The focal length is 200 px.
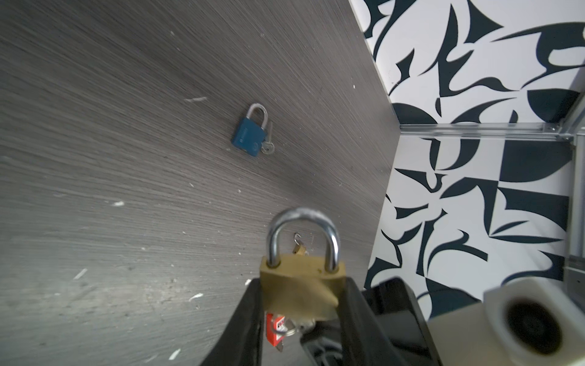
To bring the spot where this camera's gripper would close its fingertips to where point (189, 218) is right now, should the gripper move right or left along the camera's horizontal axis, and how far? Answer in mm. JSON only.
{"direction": "left", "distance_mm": 124}

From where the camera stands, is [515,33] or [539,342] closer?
[539,342]

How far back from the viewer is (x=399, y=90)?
2.146 feet

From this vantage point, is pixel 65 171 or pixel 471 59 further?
pixel 471 59

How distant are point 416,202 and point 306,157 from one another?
0.549 meters

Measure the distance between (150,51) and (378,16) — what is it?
482mm

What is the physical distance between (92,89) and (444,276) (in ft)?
2.735

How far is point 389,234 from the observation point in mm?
745

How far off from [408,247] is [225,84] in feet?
2.387

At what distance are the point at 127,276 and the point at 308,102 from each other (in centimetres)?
31.8

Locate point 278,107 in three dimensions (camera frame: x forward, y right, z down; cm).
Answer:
(30.6, -3.3, -9.4)

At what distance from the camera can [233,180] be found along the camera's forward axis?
265 millimetres

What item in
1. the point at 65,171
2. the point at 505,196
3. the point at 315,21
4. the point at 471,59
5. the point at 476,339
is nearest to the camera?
the point at 476,339

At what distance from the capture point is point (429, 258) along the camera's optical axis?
657mm

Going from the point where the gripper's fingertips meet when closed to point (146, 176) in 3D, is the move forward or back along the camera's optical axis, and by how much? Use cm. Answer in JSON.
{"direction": "forward", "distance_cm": 9.9}

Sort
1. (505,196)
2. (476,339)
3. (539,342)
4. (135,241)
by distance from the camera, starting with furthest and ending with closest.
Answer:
(505,196)
(135,241)
(476,339)
(539,342)

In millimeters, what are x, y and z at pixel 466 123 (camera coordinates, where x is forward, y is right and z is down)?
(696, 563, -161)

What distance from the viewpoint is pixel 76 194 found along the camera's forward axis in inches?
6.32

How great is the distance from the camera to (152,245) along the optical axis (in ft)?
0.671

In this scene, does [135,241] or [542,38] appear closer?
[135,241]

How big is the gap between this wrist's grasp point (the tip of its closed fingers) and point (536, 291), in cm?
11.8

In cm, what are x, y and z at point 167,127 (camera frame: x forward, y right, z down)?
(20.1, -13.1, -4.4)

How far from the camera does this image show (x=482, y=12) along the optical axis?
39.9 cm

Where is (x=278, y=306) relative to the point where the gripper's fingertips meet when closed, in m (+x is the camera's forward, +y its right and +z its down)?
(-0.006, -0.009, 0.002)

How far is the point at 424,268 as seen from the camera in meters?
0.655

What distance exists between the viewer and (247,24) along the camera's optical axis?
252 millimetres

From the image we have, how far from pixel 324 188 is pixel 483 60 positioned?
477 millimetres
